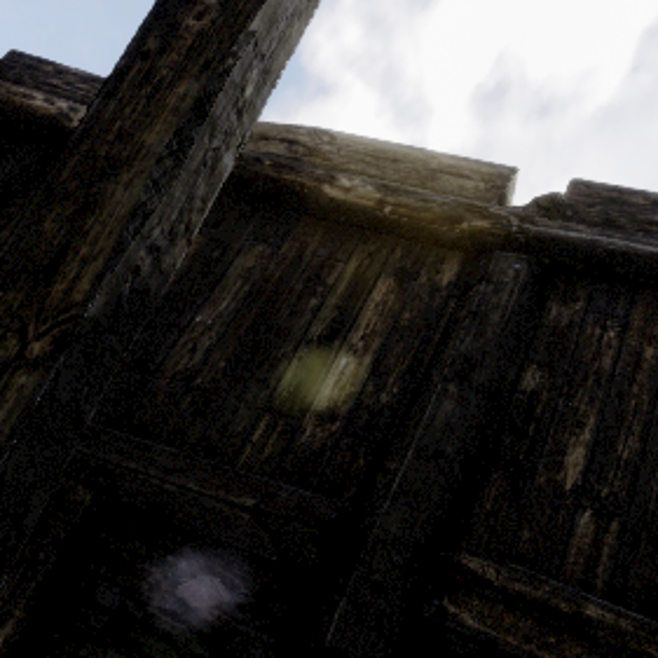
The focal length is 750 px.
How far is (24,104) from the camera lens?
6.03 metres

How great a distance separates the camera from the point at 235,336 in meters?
4.62

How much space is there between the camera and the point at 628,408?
417 cm

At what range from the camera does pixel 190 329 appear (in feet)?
15.3

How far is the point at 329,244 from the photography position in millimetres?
5154

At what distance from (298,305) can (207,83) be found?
9.16ft

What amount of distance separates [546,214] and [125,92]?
4.02 meters

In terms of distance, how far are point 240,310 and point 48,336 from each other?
3110mm

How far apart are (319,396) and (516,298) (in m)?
1.32

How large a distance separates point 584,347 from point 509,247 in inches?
33.6

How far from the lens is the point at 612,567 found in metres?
3.60

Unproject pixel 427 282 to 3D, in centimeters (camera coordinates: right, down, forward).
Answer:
(59, -26, 489)

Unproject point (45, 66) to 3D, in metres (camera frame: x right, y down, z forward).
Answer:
(-2.38, -2.12, 6.52)

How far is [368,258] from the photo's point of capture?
199 inches

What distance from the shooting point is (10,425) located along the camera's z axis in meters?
1.55

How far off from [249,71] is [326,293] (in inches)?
106

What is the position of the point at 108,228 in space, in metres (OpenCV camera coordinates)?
(-0.53, -0.23, 1.80)

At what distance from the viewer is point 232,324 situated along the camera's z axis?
469cm
